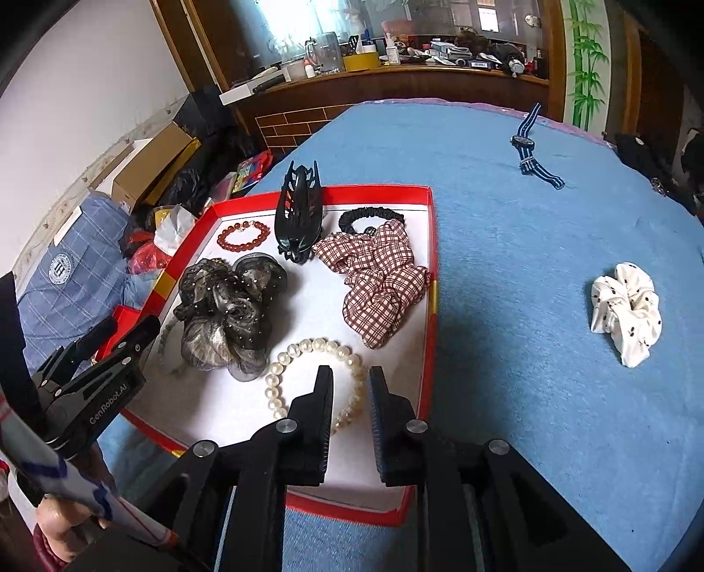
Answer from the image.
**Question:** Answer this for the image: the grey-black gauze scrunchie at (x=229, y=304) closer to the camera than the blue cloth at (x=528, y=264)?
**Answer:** Yes

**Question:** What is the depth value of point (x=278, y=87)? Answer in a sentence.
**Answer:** As far as I can tell, point (x=278, y=87) is 27.7 inches from the camera.

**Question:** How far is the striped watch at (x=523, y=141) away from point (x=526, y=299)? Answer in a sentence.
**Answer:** Taking depth into account, the striped watch at (x=523, y=141) and point (x=526, y=299) are 12.5 inches apart.

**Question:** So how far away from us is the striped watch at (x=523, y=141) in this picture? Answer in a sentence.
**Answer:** Along the camera's viewing axis, the striped watch at (x=523, y=141) is 12.0 inches out.

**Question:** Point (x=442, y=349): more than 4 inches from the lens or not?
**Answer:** Yes

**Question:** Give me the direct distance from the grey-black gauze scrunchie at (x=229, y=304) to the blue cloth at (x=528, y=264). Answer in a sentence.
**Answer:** The vector from the grey-black gauze scrunchie at (x=229, y=304) to the blue cloth at (x=528, y=264) has a length of 9.4 inches.

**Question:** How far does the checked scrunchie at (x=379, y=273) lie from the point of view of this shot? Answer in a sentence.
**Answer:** Seen from the camera, the checked scrunchie at (x=379, y=273) lies at a depth of 7.0 inches.

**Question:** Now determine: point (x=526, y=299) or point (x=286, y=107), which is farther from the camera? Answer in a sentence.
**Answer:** Checking point (x=526, y=299) against point (x=286, y=107), the farther from the camera turns out to be point (x=286, y=107).

